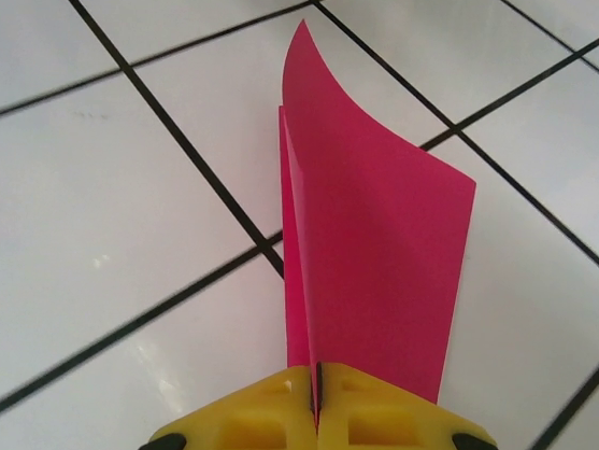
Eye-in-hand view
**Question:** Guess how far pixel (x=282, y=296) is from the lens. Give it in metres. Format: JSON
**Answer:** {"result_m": 0.136}

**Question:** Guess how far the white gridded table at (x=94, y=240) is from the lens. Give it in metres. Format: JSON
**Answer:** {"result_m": 0.138}

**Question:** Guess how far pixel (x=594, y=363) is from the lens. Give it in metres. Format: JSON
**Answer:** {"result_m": 0.136}

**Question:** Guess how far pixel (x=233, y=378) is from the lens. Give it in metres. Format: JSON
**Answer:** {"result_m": 0.122}

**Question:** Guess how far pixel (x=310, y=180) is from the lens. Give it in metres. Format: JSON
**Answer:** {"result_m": 0.157}

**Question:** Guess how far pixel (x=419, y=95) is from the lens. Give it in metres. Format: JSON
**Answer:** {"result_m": 0.190}

